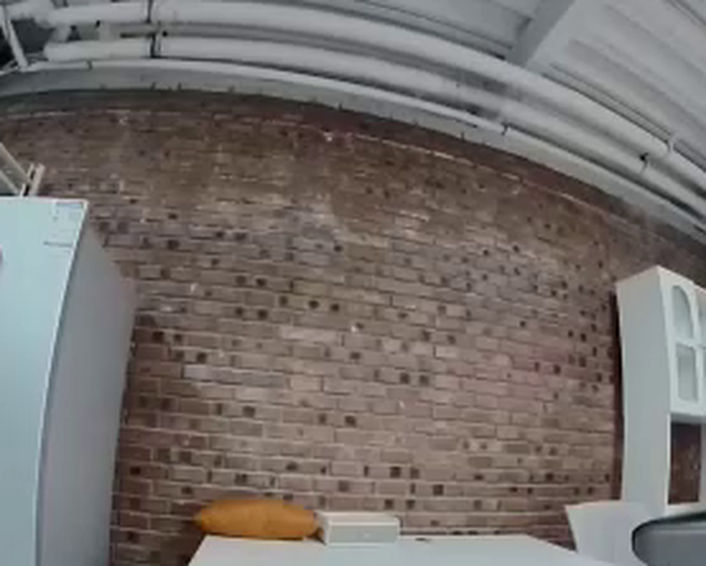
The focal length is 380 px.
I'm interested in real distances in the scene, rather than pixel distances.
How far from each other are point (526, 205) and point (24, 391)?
2146 millimetres

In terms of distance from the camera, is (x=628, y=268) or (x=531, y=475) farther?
(x=628, y=268)

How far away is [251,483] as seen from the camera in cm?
114.1

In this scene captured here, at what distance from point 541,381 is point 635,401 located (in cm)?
52.4

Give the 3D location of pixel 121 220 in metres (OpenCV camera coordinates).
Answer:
(-0.890, -0.287, 1.401)

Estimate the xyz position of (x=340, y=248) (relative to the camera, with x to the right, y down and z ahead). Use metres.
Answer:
(-0.050, -0.138, 1.577)

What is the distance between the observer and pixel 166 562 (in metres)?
0.96

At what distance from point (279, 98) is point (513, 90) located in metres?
1.09

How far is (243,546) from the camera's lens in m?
0.86

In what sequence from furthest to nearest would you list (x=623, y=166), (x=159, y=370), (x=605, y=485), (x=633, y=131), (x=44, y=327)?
(x=623, y=166) > (x=633, y=131) > (x=605, y=485) > (x=159, y=370) > (x=44, y=327)

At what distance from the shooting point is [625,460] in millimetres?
1516

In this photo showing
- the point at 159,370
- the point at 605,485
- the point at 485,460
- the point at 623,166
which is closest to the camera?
the point at 159,370

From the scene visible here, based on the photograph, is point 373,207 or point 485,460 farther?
point 373,207

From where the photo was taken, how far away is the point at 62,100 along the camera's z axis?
5.180 feet

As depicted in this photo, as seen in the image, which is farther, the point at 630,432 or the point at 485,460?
the point at 630,432

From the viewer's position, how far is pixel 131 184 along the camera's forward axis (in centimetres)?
147.2

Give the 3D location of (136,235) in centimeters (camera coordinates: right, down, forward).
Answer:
(-81.9, -21.7, 139.0)

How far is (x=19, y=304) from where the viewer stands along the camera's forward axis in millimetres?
632

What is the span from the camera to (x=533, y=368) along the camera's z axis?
63.68 inches

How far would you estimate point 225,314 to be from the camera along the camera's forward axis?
135.3cm

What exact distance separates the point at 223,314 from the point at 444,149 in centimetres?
134.6

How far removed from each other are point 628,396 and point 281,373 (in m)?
1.65

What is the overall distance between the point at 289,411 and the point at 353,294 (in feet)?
1.70
